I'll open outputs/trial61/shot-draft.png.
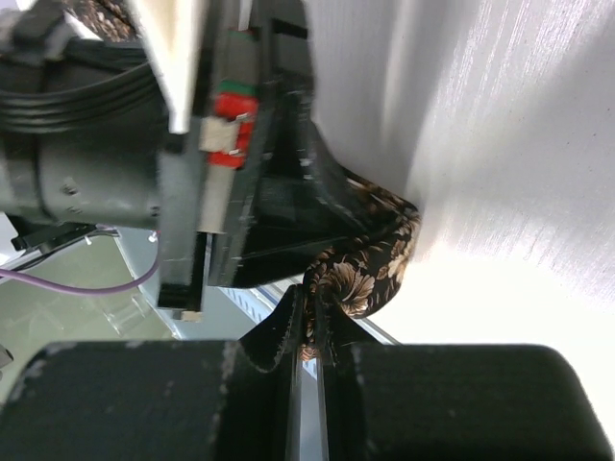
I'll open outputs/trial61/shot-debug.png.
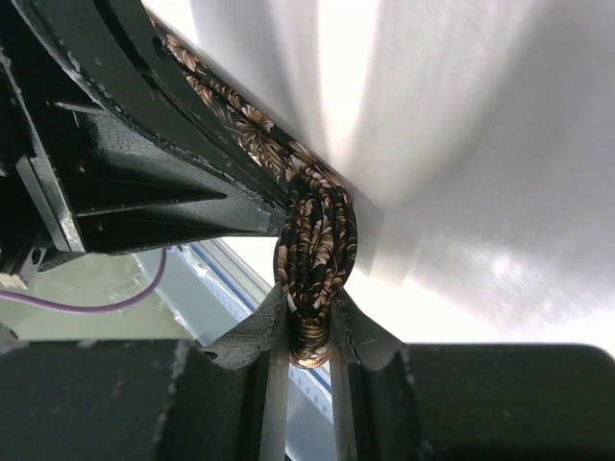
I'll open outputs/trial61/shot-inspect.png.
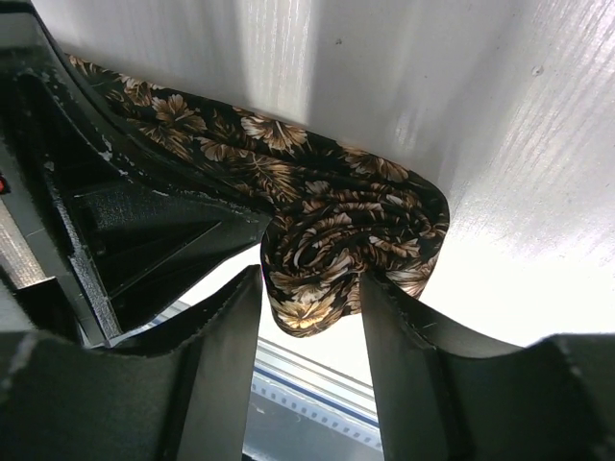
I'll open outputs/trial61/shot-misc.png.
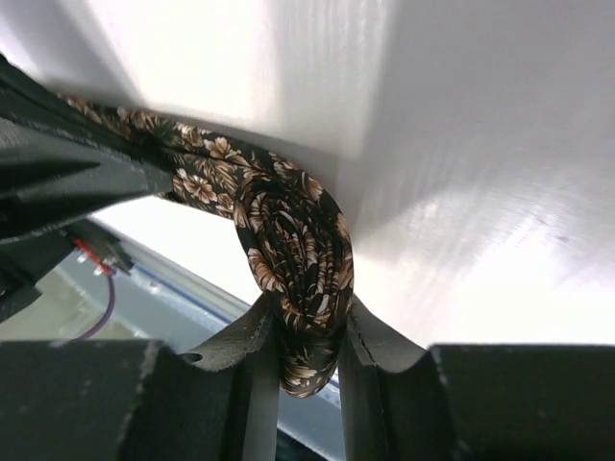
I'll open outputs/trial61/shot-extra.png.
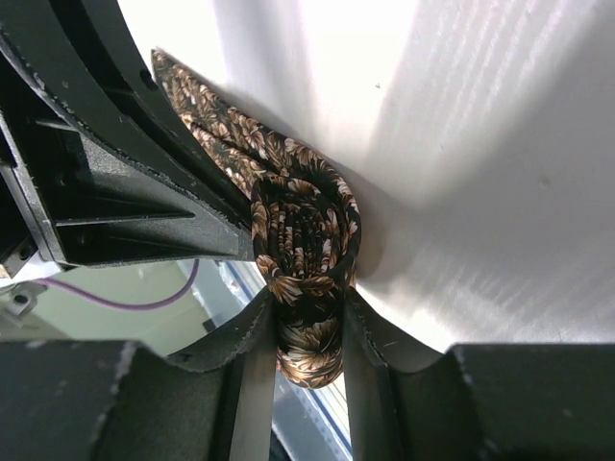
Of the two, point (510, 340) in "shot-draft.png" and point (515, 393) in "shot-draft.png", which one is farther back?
point (510, 340) in "shot-draft.png"
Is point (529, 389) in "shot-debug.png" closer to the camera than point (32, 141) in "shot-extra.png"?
yes
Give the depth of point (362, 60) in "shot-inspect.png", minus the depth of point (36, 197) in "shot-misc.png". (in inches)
-1.8in
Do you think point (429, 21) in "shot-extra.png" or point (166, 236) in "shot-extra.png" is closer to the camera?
point (429, 21) in "shot-extra.png"
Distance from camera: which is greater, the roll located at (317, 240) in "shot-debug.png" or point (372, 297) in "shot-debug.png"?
point (372, 297) in "shot-debug.png"
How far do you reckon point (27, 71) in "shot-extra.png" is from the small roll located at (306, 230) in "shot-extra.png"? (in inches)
4.0in
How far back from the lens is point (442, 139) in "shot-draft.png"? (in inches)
5.8in
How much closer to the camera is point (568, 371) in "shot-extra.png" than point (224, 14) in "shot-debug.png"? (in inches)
5.6in
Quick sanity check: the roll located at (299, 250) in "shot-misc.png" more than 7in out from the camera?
no
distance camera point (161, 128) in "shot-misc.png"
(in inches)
7.2in
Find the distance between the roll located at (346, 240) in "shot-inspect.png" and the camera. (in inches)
5.6in
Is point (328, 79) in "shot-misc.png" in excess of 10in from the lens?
no
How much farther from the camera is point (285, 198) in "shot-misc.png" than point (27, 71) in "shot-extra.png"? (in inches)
1.4in
